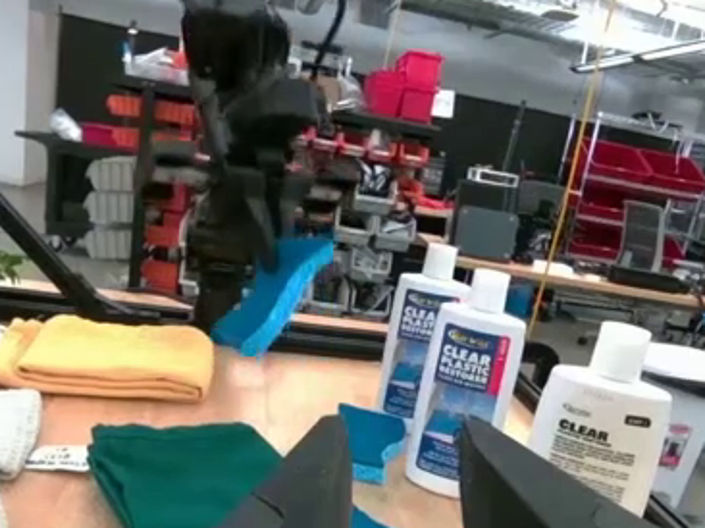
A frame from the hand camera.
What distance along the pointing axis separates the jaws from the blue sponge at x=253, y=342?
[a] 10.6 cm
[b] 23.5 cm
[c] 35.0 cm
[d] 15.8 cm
c
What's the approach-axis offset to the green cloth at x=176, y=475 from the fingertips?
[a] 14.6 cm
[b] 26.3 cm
b
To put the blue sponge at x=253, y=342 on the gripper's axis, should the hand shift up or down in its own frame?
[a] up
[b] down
b
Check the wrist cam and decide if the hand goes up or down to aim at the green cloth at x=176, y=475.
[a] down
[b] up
a
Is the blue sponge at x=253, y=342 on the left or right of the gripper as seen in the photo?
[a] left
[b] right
a
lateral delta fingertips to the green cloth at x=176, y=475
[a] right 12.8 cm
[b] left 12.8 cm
b
